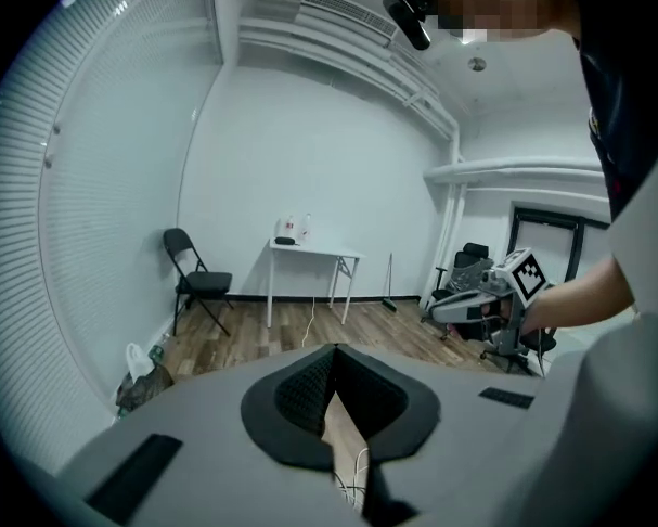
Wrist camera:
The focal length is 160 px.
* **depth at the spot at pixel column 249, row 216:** 1.54 m
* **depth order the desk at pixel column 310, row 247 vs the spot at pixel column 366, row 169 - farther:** the spot at pixel column 366, row 169
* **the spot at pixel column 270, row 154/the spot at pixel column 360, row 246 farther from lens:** the spot at pixel column 360, row 246
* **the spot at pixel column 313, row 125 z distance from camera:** 1.48 m
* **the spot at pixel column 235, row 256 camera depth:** 1.59 m
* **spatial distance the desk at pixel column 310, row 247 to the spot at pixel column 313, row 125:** 1.40 m
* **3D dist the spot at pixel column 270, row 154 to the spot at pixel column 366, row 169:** 1.13 m
